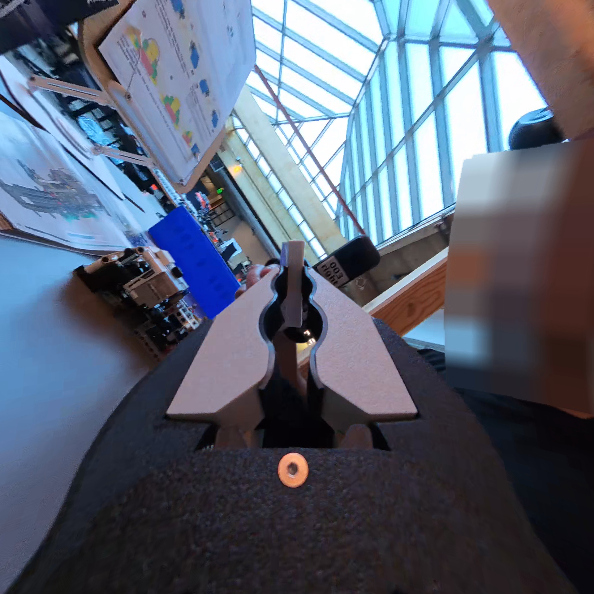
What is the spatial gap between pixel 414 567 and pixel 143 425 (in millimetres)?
61

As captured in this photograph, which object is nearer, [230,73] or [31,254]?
[31,254]

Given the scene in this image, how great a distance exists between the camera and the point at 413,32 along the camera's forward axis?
448.5 centimetres

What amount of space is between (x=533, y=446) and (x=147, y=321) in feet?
1.384

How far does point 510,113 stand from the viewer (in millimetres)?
2969

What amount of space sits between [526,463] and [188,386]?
1.047 ft

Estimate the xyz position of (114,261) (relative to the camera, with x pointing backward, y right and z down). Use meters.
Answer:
(-0.240, -0.176, -0.034)

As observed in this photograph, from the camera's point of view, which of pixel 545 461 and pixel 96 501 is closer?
pixel 96 501

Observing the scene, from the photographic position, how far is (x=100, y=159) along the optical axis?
1.881ft

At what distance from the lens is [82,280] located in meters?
0.235

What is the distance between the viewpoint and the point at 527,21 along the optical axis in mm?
1360

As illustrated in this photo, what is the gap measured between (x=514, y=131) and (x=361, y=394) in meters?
2.499

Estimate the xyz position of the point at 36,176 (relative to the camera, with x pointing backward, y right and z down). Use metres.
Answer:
(-0.262, -0.274, -0.127)

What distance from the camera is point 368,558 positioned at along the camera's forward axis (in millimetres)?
39

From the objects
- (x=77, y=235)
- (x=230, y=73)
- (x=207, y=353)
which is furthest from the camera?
(x=230, y=73)

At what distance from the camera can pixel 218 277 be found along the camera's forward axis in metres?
0.611

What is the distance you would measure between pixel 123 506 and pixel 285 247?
117mm

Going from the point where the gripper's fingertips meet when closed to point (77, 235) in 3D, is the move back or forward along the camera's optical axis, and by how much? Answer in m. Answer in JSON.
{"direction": "forward", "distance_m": 0.115}

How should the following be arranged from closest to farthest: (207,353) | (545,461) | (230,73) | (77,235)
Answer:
1. (207,353)
2. (545,461)
3. (77,235)
4. (230,73)

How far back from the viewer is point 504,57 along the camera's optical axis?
297.0 cm

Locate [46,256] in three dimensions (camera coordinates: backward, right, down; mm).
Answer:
(-211, -212, -34)

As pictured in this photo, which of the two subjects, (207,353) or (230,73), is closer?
(207,353)

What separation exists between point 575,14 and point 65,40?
5.576 meters

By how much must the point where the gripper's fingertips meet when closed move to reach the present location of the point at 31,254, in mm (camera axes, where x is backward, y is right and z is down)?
(-44, -209, -19)

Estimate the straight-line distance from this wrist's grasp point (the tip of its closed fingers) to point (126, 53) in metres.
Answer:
0.478

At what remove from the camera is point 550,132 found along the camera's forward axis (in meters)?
1.560

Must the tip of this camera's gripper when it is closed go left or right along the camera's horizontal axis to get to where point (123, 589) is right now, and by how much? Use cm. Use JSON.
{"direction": "left", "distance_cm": 2.6}
